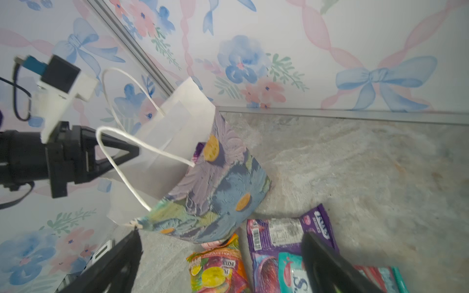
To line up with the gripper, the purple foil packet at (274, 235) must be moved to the left in this image.
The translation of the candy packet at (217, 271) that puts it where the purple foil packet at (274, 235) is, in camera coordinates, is 11 cm right, 7 cm up and 2 cm back.
